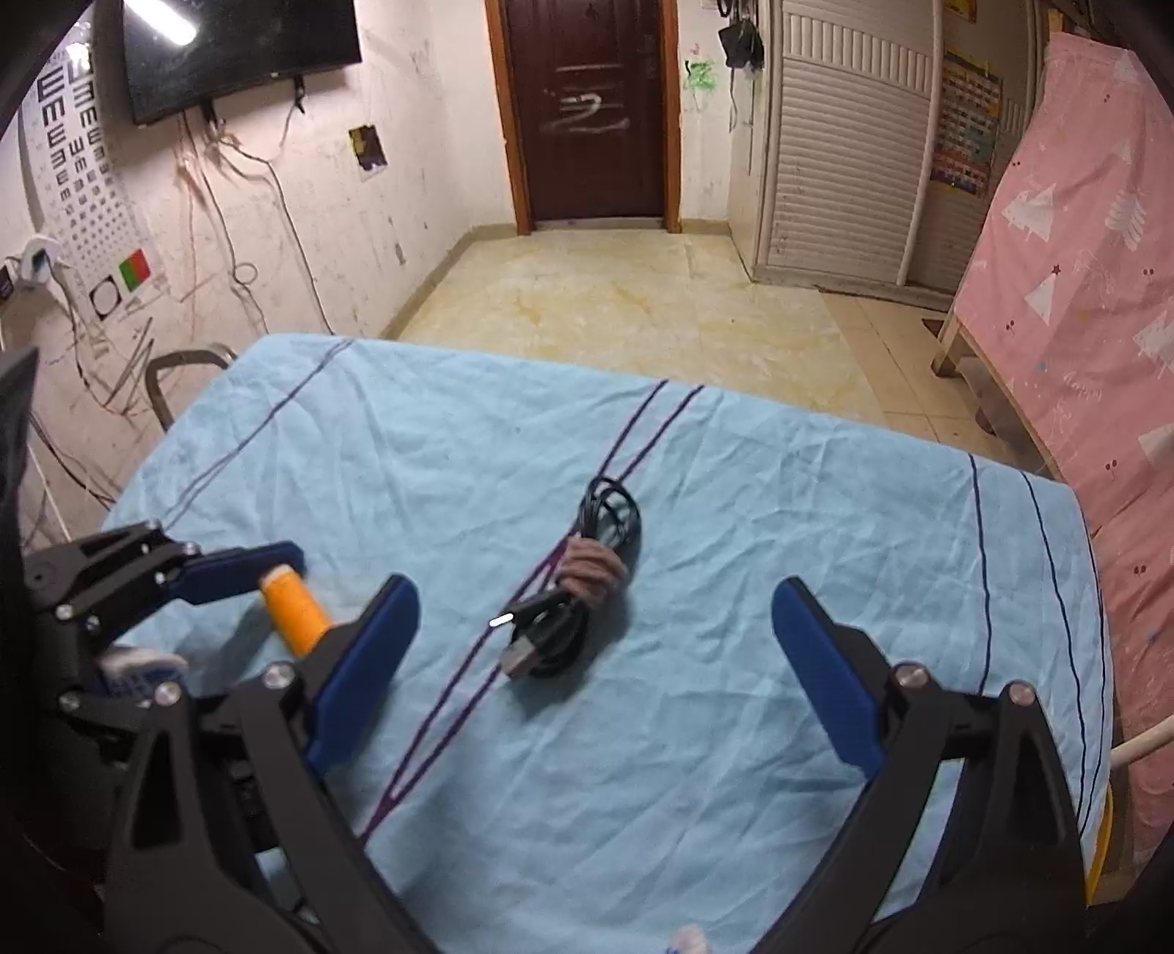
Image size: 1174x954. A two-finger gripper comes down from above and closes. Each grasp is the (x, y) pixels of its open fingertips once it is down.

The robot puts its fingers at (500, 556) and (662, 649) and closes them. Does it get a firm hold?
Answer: Yes

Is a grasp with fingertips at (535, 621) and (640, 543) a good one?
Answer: No

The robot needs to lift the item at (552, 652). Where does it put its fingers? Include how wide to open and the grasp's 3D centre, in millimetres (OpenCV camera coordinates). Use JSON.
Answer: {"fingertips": [[533, 554], [650, 610]], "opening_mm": 44, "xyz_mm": [-2, 39, 144]}

